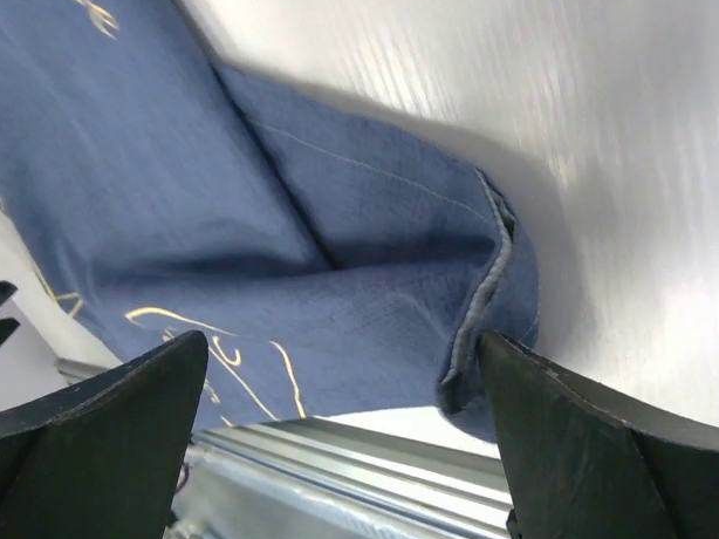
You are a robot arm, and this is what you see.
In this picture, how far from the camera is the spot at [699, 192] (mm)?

The spot at [699, 192] sits 133 millimetres from the camera.

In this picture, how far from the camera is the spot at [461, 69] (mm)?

The spot at [461, 69] sits 149 millimetres from the camera.

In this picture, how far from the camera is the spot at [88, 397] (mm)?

The spot at [88, 397] sits 87 millimetres from the camera.

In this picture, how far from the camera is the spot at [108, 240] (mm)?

The spot at [108, 240] sits 360 millimetres from the camera.

